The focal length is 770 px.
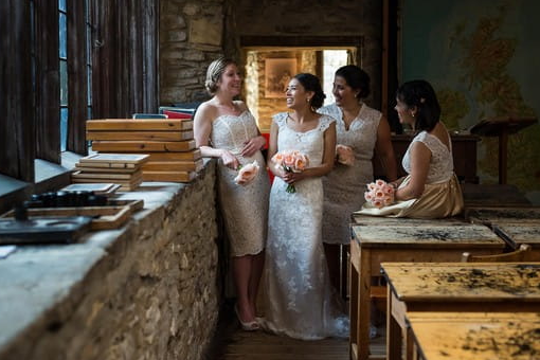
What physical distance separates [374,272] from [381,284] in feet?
5.11

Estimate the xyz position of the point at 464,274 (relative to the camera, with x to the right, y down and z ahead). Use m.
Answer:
(0.76, 0.37, 3.05)

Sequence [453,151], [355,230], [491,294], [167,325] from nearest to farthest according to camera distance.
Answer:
1. [491,294]
2. [167,325]
3. [355,230]
4. [453,151]

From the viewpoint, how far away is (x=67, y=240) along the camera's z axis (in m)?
2.34

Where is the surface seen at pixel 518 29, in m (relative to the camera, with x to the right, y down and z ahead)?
(2.92, -1.77, 9.10)

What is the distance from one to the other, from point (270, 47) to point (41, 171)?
603 cm

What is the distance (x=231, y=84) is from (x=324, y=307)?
1.79 m

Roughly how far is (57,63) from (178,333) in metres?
1.47

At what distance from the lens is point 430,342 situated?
2205 millimetres

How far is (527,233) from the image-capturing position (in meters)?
4.03

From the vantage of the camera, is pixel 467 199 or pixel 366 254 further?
pixel 467 199

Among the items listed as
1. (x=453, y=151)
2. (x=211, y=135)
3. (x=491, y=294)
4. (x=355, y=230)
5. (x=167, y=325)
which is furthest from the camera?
(x=453, y=151)

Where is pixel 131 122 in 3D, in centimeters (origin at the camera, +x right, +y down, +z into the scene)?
(-76, -32, 424)

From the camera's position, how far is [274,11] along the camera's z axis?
921 centimetres

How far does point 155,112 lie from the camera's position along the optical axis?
6.98 metres

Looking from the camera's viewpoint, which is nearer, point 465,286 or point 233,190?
point 465,286

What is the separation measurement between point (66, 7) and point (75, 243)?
244 cm

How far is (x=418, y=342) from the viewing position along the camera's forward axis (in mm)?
2222

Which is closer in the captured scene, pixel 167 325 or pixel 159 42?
pixel 167 325

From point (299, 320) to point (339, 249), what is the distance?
0.68m

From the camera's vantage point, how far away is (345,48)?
9.38m

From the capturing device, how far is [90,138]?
13.7 ft

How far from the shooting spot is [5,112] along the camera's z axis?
315cm
